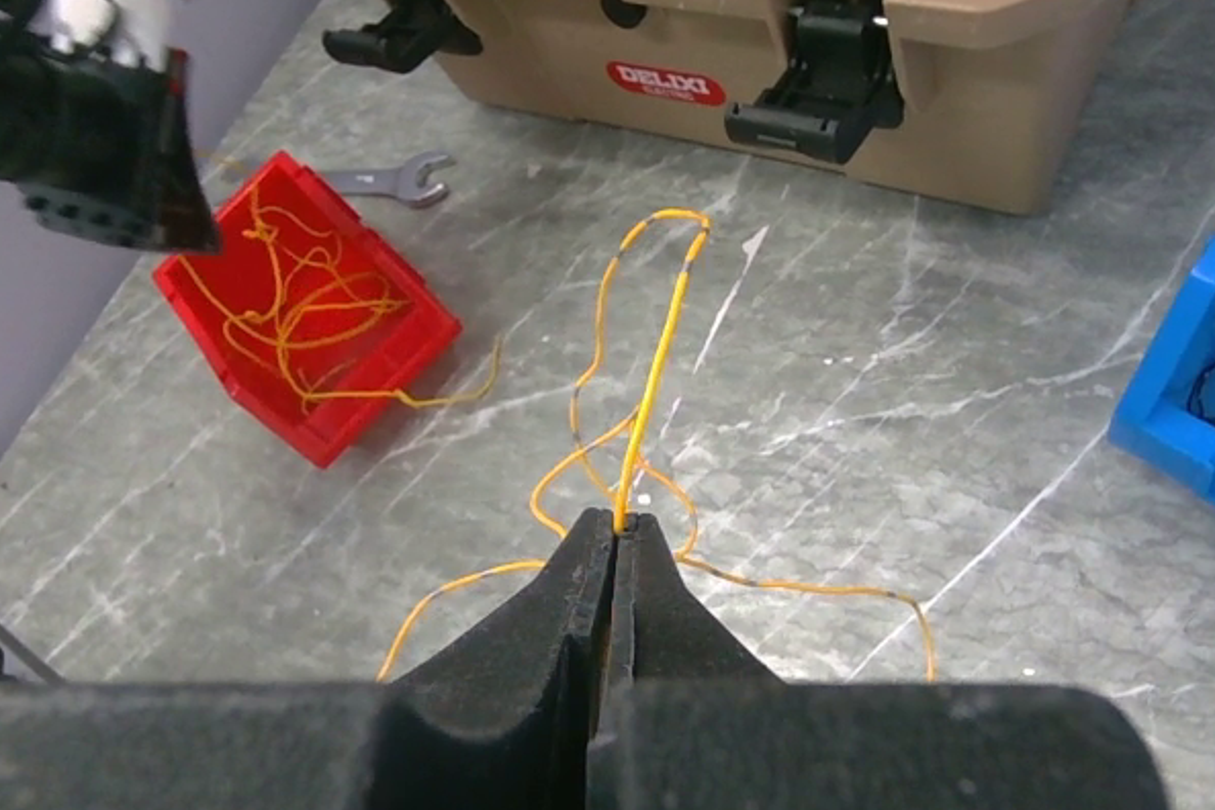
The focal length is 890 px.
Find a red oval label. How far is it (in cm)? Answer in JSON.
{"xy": [663, 82], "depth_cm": 50.2}
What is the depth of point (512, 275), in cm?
57.2
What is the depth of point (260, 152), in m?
0.722
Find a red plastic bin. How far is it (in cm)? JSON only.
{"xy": [344, 277], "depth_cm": 61.1}
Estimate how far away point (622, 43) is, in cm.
48.4
